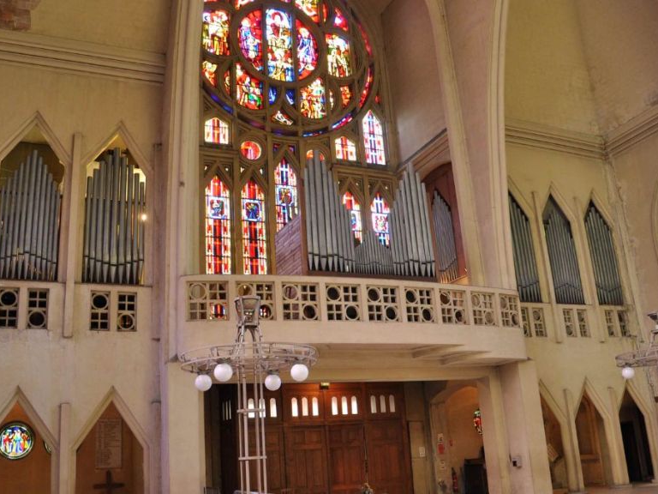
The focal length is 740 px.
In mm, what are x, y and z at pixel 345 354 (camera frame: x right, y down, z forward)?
(290, 1871, 12965)

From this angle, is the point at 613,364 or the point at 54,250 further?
the point at 613,364

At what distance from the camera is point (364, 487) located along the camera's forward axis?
491 inches

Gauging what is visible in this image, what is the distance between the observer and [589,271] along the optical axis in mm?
17054

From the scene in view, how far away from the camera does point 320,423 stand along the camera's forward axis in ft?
53.4

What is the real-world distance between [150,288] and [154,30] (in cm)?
499

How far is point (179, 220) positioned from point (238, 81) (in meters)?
6.18

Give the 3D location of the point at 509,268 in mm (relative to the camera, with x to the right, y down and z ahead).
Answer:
(3456, 418, 14314)

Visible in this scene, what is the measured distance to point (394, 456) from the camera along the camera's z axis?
16.8m

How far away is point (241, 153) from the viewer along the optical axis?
665 inches

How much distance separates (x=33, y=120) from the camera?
42.4 ft

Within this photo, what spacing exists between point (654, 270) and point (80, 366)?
1262 cm

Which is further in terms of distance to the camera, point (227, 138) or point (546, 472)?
point (227, 138)

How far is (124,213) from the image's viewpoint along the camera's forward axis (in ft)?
43.1

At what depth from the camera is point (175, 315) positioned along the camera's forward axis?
1186cm

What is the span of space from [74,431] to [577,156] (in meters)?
12.9

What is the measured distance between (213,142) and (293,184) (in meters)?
2.05

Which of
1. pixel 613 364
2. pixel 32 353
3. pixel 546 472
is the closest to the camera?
pixel 32 353

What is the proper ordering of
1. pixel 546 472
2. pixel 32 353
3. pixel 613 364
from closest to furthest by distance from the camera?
pixel 32 353, pixel 546 472, pixel 613 364

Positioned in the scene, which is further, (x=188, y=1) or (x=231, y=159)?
(x=231, y=159)

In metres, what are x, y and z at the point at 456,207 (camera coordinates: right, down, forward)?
(2.80, -0.86, 16.41)

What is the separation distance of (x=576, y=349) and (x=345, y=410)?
5.19 meters

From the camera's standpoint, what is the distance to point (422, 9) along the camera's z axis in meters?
17.9
